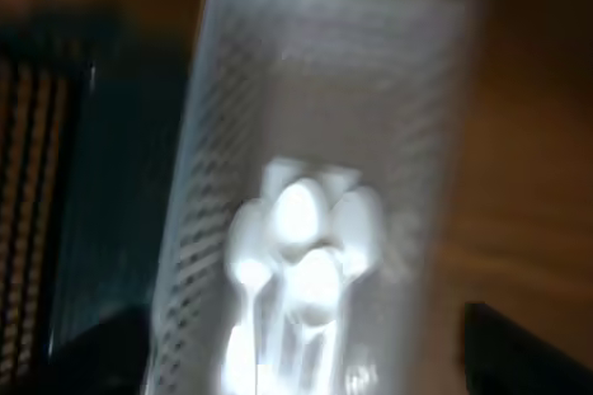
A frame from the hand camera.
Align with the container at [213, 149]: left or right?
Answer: left
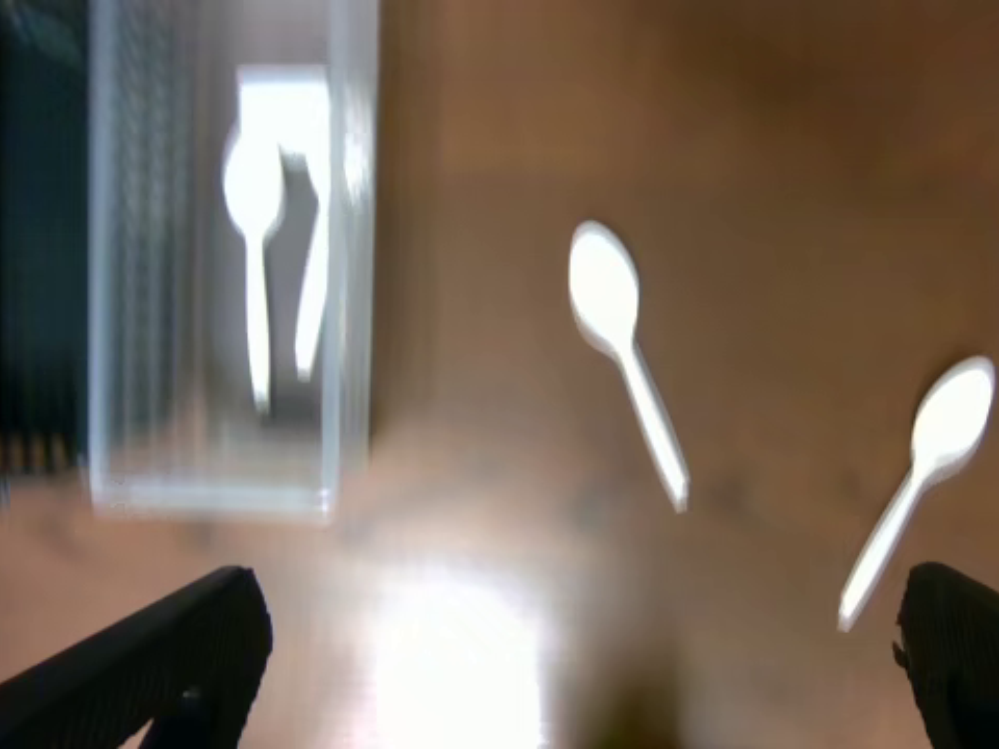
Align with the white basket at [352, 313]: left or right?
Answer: left
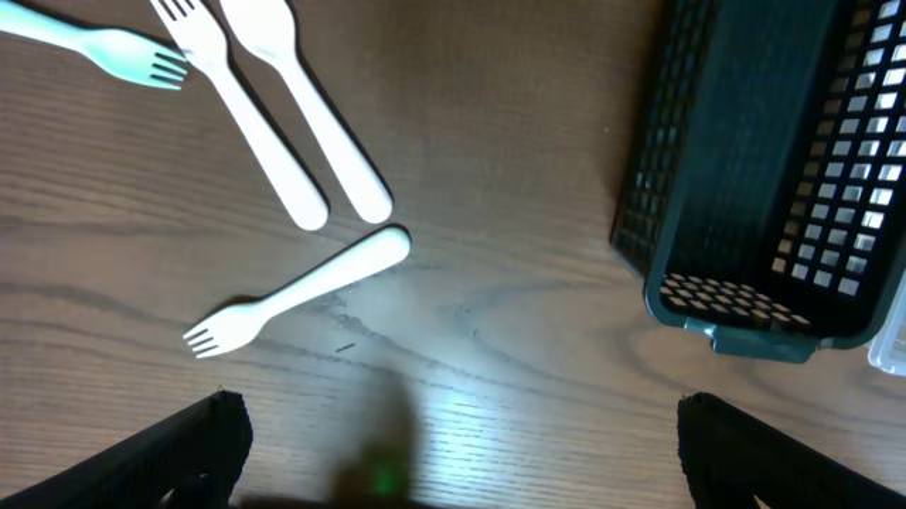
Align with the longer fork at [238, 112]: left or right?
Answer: left
